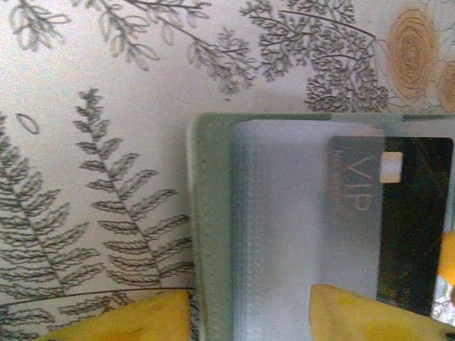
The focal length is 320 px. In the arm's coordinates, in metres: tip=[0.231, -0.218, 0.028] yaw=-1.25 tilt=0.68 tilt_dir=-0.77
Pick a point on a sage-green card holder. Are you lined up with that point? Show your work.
Sage-green card holder: at (210, 235)
Going straight down, the gripper lands at: (242, 296)
Error right in the image ≈ -0.009 m
Error up in the image ≈ 0.021 m
Image right, in the arm's axes = (cos(yaw), sin(yaw)) = (cos(-1.25), sin(-1.25)) = (0.315, -0.949)
Image up, in the arm's axes = (-sin(yaw), cos(yaw)) = (0.949, 0.315)
Move = error right × image right + error up × image up = -0.009 × (0.315, -0.949) + 0.021 × (0.949, 0.315) = (0.017, 0.015) m
Goal = tip + move = (0.231, -0.218) + (0.017, 0.015) = (0.248, -0.203) m
Distance to move = √(0.017² + 0.015²) = 0.023 m
Lined up (within 0.02 m)? 0.023 ≥ 0.02, so no
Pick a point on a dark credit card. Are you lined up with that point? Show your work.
Dark credit card: at (414, 226)
Going straight down, the gripper lands at: (242, 296)
Error right in the image ≈ 0.074 m
Error up in the image ≈ 0.011 m
Image right, in the arm's axes = (cos(yaw), sin(yaw)) = (cos(-1.25), sin(-1.25)) = (0.315, -0.949)
Image up, in the arm's axes = (-sin(yaw), cos(yaw)) = (0.949, 0.315)
Move = error right × image right + error up × image up = 0.074 × (0.315, -0.949) + 0.011 × (0.949, 0.315) = (0.034, -0.067) m
Goal = tip + move = (0.231, -0.218) + (0.034, -0.067) = (0.265, -0.285) m
Distance to move = √(0.034² + (-0.067)²) = 0.075 m
Lined up (within 0.02 m)? 0.075 ≥ 0.02, so no
